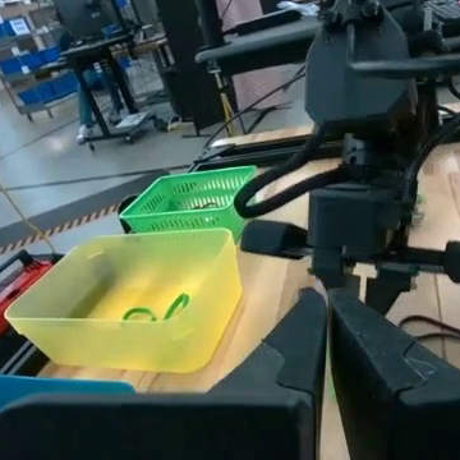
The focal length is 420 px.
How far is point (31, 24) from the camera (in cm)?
480.2
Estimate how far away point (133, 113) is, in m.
4.680
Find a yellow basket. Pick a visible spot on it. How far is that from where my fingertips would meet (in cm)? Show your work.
Where the fingertips would meet: at (327, 306), depth: about 11.0 cm
Yellow basket: at (124, 275), depth: about 46.3 cm
Ahead = object depth - fingertip depth = 46.3 - 11.0 = 35.3 cm
Right of the fingertips: about -19.4 cm
Down from the fingertips: about 2.8 cm
Distance = sqrt(ahead^2 + right^2 + down^2) = sqrt(35.3^2 + (-19.4)^2 + 2.8^2) = 40.4 cm
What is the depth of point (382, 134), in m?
0.256
